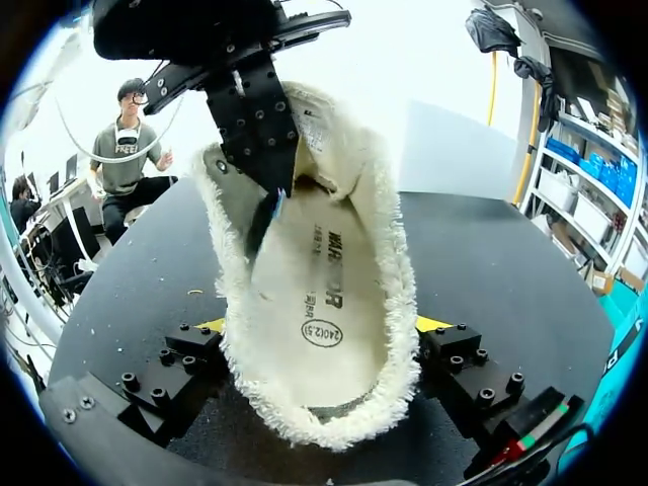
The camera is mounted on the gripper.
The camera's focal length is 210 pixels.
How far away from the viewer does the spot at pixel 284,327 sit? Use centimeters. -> It's roughly 8.0 cm from the lens.
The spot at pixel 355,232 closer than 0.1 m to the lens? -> No.
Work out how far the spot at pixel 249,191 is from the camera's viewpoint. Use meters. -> Roughly 0.118 m.
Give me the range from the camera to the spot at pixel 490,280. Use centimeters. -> 15.3 cm, roughly.
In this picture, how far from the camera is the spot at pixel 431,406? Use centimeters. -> Close to 7.6 cm.
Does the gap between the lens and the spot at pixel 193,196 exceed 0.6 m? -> No.
